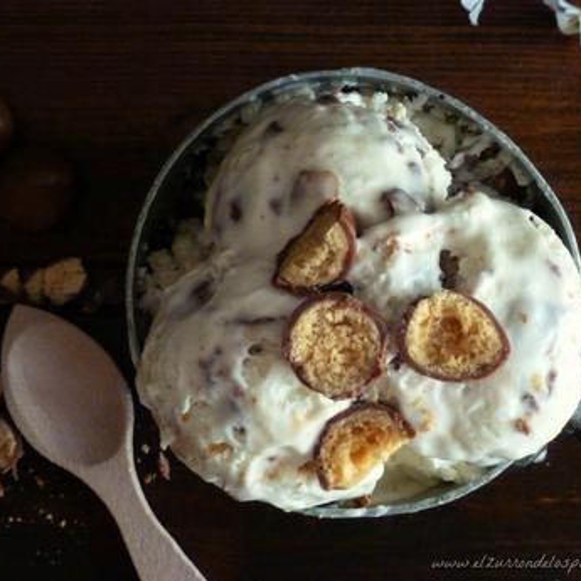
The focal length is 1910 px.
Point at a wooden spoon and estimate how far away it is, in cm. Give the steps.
Position in the image: (86, 428)
Edge pixels: (15, 307), (174, 580)
Span in the image = sqrt((174 - 15)^2 + (580 - 307)^2) = 316 px
Real span: about 6.6 cm
Distance = focal length * real span / span in the image = 1910 * 6.6 / 316 = 39.9 cm
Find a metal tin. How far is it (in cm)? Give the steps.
Position in the image: (320, 85)
Edge pixels: (209, 118), (509, 462)
Span in the image = sqrt((509 - 209)^2 + (462 - 118)^2) = 456 px
Real span: about 8.8 cm
Distance = focal length * real span / span in the image = 1910 * 8.8 / 456 = 36.9 cm
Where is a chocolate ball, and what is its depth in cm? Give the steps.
Position in the image: (34, 191)
Edge pixels: (7, 219), (61, 159)
Span in the image = sqrt((61 - 7)^2 + (219 - 159)^2) = 81 px
Real span: about 1.7 cm
Distance = focal length * real span / span in the image = 1910 * 1.7 / 81 = 40.1 cm
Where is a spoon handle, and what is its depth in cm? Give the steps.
Position in the image: (143, 531)
Edge pixels: (106, 474), (177, 580)
Span in the image = sqrt((177 - 106)^2 + (580 - 474)^2) = 128 px
Real span: about 2.7 cm
Distance = focal length * real span / span in the image = 1910 * 2.7 / 128 = 40.3 cm
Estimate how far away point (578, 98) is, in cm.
41.2
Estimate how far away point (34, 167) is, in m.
0.396
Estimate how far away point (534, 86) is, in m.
0.411
